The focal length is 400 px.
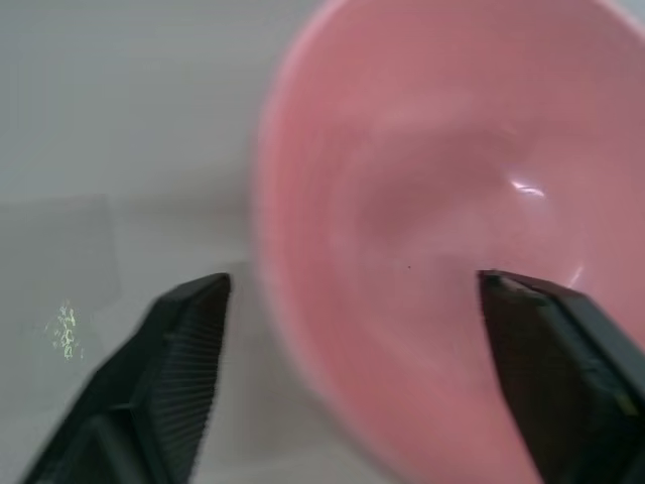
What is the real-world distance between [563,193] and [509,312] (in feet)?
0.25

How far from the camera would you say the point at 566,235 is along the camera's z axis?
0.14 metres

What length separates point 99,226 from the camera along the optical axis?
4.61 inches

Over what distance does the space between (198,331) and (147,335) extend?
1.2 centimetres

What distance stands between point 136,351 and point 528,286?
0.248 feet

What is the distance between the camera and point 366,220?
127 mm

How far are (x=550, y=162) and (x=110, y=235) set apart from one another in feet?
0.47

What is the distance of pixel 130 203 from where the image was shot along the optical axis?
12.0 cm

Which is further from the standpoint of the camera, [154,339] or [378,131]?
[378,131]

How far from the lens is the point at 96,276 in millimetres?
115

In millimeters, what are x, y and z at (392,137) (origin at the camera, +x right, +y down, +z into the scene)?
(25, -34, 130)

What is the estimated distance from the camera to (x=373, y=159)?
5.07 inches

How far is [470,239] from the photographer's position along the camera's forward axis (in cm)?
13.7

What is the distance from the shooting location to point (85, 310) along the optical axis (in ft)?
0.37

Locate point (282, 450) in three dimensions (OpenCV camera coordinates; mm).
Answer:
(-7, 40, 76)

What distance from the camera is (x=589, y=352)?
0.06 m

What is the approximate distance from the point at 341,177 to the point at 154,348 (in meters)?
0.08

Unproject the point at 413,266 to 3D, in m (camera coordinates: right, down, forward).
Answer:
(0.031, 0.008, 0.129)

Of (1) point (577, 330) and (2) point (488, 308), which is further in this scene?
(2) point (488, 308)

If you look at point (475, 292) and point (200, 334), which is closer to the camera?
point (200, 334)

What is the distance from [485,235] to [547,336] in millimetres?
73

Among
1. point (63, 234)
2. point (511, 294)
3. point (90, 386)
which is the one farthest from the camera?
point (63, 234)

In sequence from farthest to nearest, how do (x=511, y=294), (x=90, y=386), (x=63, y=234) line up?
(x=63, y=234) → (x=511, y=294) → (x=90, y=386)
